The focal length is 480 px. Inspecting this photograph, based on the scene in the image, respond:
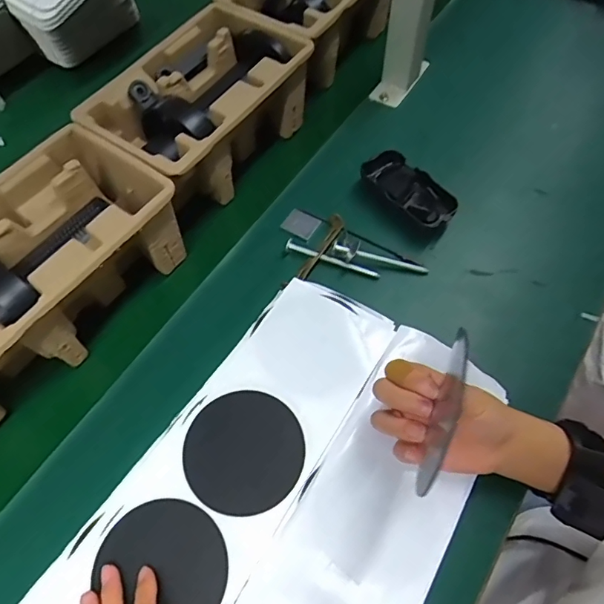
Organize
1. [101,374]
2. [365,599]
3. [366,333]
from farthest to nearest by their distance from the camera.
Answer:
[101,374], [366,333], [365,599]

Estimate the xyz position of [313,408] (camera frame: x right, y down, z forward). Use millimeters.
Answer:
(10, 88, 399)

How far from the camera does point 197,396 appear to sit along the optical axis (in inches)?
16.32

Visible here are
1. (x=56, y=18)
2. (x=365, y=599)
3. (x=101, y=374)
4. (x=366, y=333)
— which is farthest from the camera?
(x=56, y=18)

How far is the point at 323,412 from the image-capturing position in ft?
1.306

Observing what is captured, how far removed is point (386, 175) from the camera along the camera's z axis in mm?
521

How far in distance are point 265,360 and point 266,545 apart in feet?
0.469

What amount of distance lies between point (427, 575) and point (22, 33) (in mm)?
765

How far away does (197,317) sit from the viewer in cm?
48.8

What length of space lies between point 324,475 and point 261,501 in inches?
2.06

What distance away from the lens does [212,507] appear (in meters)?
0.365

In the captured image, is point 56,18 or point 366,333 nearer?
point 366,333

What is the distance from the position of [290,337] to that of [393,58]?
1.227 feet

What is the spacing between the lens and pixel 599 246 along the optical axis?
2.969 ft

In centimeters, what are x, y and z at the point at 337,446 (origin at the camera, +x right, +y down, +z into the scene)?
(2.8, 11.6, 38.7)

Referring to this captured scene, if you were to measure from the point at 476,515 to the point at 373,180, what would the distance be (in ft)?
1.100

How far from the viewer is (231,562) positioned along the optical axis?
35.0 centimetres

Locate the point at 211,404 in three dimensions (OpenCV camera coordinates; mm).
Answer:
(-76, 86, 405)

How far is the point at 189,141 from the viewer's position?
444 mm

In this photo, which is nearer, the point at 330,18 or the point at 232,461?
the point at 232,461

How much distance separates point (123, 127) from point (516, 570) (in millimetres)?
576

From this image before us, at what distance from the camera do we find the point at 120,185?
1.589 ft

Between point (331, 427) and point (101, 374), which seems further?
point (101, 374)
